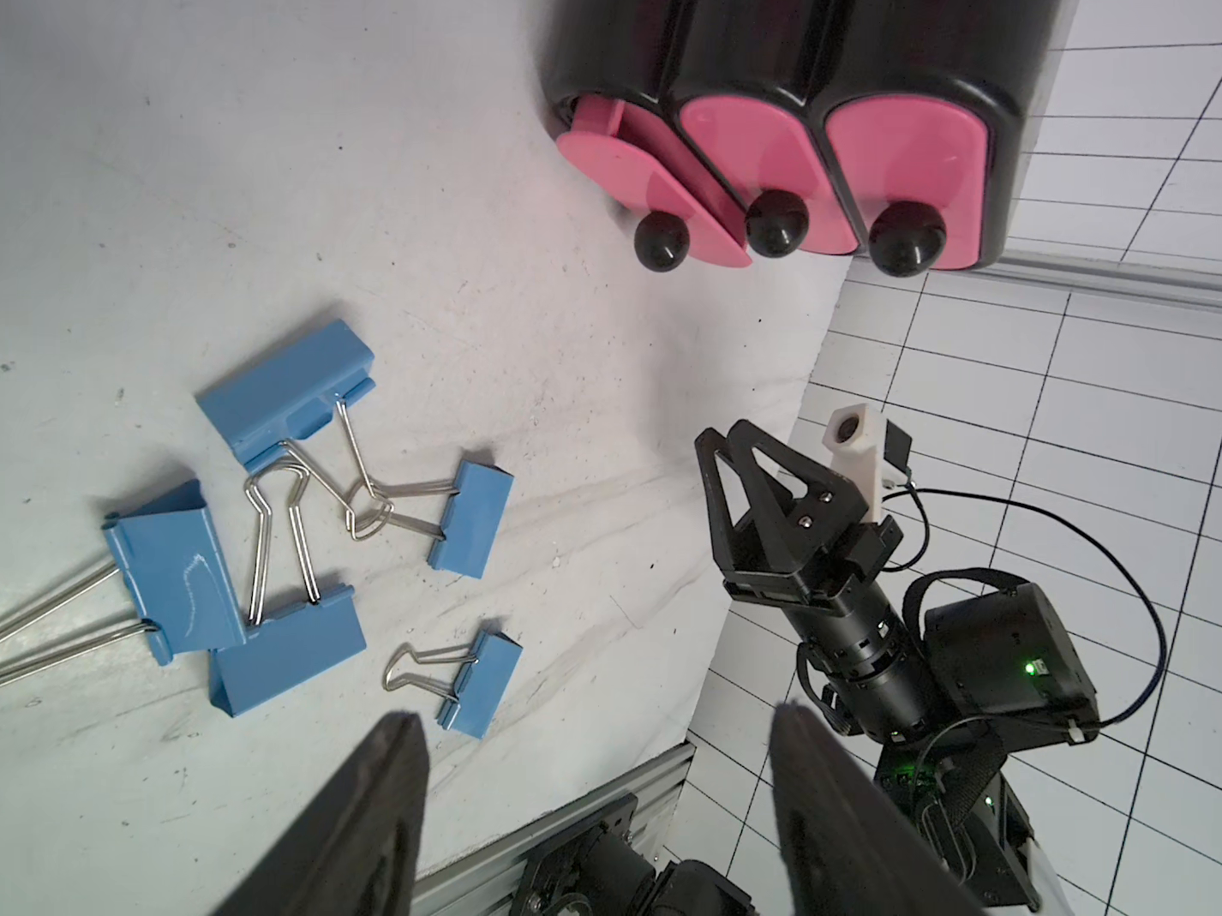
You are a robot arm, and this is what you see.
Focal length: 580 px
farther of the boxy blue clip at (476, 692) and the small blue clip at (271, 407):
boxy blue clip
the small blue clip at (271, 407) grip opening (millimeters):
29
